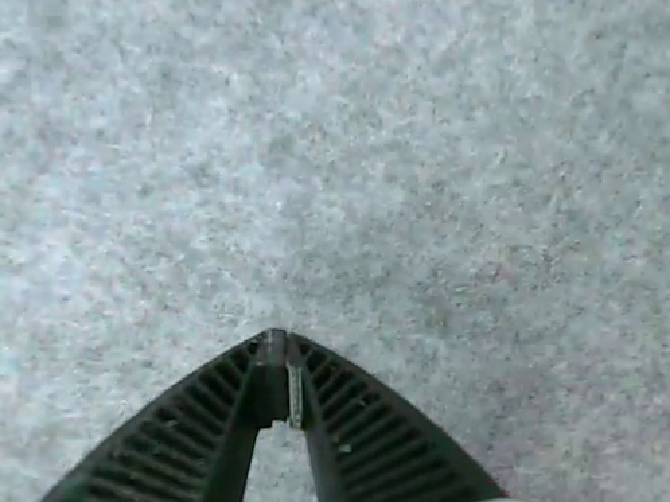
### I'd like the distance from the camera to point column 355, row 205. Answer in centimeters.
around 12.8 cm

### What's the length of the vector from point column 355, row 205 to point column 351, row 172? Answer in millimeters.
around 7 mm

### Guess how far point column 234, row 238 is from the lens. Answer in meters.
around 0.127 m

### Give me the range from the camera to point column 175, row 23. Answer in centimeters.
around 11.6 cm

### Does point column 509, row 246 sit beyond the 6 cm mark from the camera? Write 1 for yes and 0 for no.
1

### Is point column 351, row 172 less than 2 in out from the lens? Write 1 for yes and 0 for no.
0

